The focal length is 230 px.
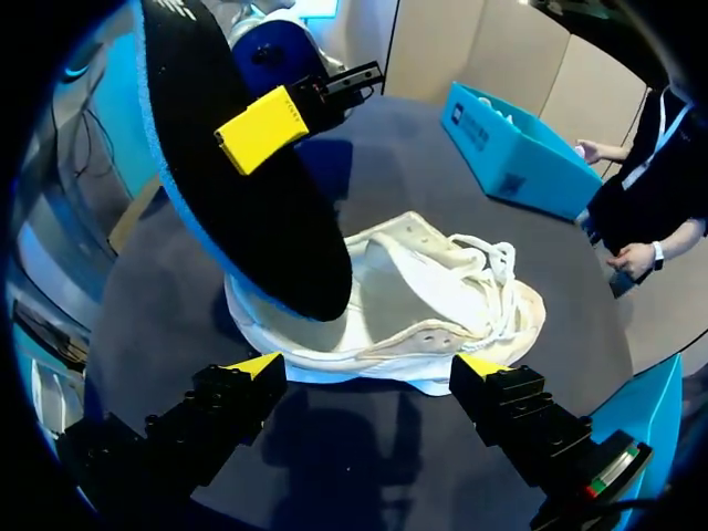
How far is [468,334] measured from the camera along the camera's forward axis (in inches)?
4.81

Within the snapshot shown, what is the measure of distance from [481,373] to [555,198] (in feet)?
1.57

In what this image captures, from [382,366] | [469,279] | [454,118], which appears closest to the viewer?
[382,366]

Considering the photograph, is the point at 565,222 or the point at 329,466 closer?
the point at 329,466

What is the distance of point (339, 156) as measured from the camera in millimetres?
380

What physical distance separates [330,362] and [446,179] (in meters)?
0.37

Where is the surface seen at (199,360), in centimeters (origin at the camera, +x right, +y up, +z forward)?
(-17.1, -8.8, 17.5)

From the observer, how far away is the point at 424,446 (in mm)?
163

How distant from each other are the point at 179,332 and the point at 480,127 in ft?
1.93

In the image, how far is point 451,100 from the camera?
47.2 cm

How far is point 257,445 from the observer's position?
0.476 feet

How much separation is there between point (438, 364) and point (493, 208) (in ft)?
1.04

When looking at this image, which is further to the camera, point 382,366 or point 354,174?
point 354,174

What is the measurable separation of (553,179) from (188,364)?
2.029 ft

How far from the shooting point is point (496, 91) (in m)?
1.27

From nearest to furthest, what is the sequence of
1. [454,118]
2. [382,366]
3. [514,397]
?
[514,397] < [382,366] < [454,118]

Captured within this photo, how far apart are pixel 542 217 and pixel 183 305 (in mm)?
621

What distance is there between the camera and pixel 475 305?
14.3 cm

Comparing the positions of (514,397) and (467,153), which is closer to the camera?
(514,397)

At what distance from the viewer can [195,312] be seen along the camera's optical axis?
20.0cm

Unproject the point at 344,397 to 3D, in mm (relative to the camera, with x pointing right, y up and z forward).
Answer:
(-22, -110, 183)

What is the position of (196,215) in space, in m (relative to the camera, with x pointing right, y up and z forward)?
(-0.044, 0.014, 0.046)

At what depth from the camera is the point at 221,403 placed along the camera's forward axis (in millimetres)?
53
